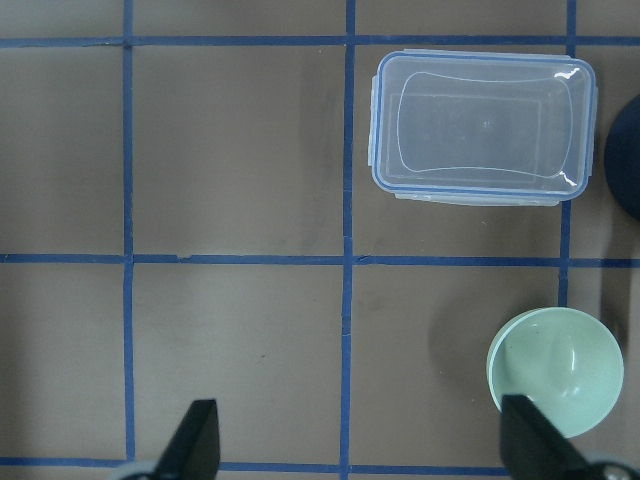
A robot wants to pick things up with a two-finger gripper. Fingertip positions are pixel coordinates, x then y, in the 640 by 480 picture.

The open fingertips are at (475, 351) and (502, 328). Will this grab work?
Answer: No

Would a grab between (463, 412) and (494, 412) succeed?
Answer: No

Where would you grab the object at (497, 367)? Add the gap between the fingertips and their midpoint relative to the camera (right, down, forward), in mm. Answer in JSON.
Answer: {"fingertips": [[471, 343], [502, 346]], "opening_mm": 33, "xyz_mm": [171, 115, 491]}

